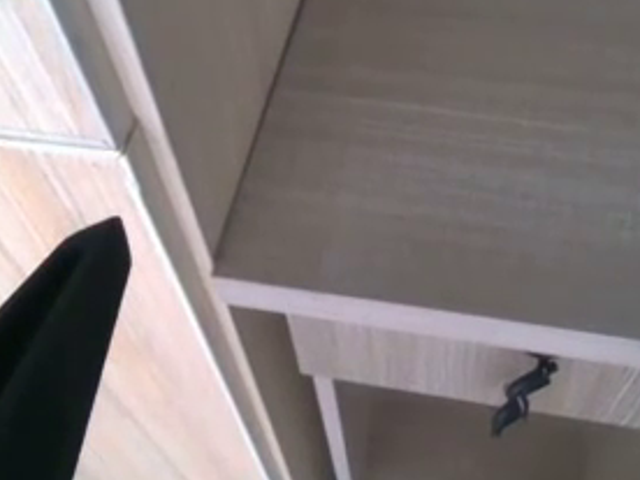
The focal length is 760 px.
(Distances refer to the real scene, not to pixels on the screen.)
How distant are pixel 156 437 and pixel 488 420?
0.464 meters

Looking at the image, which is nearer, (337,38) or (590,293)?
(590,293)

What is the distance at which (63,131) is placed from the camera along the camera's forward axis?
280 mm

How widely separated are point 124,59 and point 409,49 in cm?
23.3

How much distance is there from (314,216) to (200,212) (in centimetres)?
6.9

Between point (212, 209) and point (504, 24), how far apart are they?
0.224 meters

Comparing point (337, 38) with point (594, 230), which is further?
point (337, 38)

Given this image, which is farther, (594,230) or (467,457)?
(467,457)

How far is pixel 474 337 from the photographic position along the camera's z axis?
1.211 feet

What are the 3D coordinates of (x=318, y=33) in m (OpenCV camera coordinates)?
(0.001, -0.125, 0.470)

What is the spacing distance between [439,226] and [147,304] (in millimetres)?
154

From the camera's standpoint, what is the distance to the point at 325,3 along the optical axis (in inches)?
19.07

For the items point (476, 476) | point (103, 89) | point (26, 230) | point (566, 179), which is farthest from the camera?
point (476, 476)

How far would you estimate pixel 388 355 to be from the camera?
44.6cm

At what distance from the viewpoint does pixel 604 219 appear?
38.2 centimetres

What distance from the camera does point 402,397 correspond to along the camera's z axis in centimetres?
92.9

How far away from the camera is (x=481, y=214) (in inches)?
15.32

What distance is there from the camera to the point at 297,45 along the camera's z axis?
0.465 meters

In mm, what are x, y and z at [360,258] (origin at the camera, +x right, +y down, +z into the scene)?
(21, 10, 380)

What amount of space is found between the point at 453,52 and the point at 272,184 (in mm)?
142

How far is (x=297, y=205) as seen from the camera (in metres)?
0.399

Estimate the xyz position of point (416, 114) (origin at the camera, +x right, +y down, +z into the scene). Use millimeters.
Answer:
(55, -70, 429)

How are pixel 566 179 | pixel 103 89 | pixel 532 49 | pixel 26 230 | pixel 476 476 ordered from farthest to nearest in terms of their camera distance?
pixel 476 476 > pixel 532 49 > pixel 566 179 > pixel 26 230 > pixel 103 89
